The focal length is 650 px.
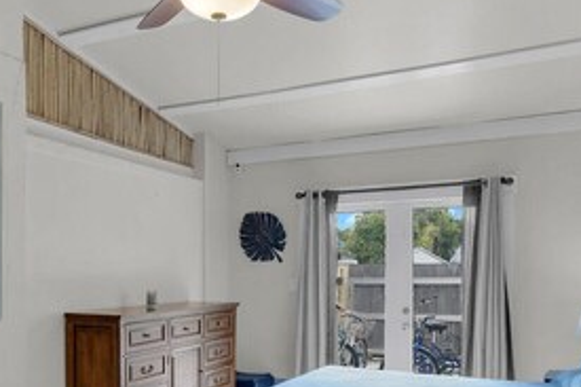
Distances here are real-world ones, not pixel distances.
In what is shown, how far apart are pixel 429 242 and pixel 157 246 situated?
2.46 meters

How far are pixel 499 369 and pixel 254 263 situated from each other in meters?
2.35

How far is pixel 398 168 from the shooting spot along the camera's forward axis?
5.95 m

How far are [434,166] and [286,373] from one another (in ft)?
7.56

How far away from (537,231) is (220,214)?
2.74 metres

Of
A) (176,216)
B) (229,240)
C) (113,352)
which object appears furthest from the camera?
(229,240)

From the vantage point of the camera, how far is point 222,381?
496 centimetres

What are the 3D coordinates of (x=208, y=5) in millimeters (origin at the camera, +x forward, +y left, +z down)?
(1993, 257, -556)

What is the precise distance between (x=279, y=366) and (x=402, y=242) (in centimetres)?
163

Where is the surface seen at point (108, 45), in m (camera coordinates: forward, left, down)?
(4.29, 1.22, -0.97)

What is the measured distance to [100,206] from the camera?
439cm

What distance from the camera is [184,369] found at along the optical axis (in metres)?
4.41

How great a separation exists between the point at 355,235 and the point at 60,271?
3.09 meters

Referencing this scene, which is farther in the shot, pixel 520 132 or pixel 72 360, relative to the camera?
pixel 520 132

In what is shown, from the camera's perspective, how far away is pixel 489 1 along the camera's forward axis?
376 centimetres

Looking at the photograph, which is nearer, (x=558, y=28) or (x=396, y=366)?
(x=558, y=28)

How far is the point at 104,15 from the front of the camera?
12.7 ft

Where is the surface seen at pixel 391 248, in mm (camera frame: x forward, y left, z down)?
(6002, -884, 518)

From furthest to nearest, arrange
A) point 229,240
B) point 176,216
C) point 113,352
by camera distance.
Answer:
point 229,240 > point 176,216 > point 113,352

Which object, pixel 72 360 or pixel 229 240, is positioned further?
pixel 229 240

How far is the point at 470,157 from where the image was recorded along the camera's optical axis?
574 cm

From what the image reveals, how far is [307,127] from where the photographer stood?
225 inches

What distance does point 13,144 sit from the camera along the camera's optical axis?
11.5ft
